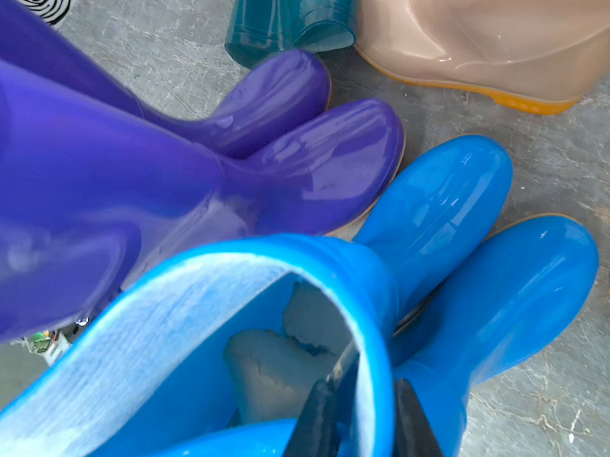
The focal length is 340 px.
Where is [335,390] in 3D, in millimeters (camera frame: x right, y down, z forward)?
(9, 39, 89)

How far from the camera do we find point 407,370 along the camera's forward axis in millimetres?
176

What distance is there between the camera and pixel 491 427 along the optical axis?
270mm

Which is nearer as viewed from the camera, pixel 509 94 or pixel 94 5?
pixel 509 94

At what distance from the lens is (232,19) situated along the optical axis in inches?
13.80

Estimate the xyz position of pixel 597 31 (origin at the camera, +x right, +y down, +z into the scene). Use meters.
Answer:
(0.171, -0.107, 0.164)

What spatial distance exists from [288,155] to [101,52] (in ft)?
1.248

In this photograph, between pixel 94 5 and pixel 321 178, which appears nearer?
pixel 321 178

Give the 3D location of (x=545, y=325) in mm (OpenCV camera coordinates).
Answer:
(168, 63, 214)

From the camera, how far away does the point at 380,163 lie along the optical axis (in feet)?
0.897

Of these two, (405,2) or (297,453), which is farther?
(405,2)

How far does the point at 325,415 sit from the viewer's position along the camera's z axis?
0.264 ft

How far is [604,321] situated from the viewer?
237mm

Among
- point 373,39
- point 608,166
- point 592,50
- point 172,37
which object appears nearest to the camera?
point 592,50

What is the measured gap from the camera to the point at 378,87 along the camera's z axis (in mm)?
331

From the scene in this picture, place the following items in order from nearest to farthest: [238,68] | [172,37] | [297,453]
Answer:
[297,453]
[238,68]
[172,37]

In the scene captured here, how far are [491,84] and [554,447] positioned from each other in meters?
0.278

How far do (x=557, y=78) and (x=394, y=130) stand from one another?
126 millimetres

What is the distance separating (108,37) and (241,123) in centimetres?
33.1

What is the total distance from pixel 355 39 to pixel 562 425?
0.352 metres

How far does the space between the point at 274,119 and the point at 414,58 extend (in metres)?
0.135

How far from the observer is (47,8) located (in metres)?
0.580

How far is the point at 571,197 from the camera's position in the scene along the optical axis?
250 millimetres
